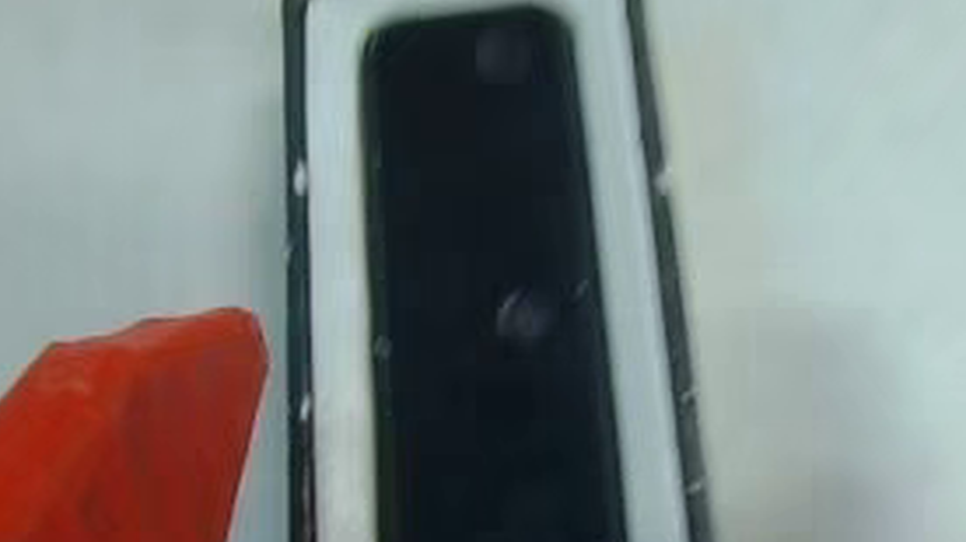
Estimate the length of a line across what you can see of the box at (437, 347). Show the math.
Real span ~ 4.7 cm
Edges: (289, 365), (681, 319)
Apparent span = sqrt((681 - 289)**2 + (365 - 319)**2) = 395 px
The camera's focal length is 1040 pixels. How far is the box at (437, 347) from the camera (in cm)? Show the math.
Depth = focal length * real span / apparent span = 1040 * 4.7 / 395 = 12.4 cm
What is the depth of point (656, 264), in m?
0.127
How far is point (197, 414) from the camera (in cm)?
10.3
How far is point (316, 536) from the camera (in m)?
0.120
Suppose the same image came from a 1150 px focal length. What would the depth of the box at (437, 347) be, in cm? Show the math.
Depth = focal length * real span / apparent span = 1150 * 4.7 / 395 = 13.7 cm
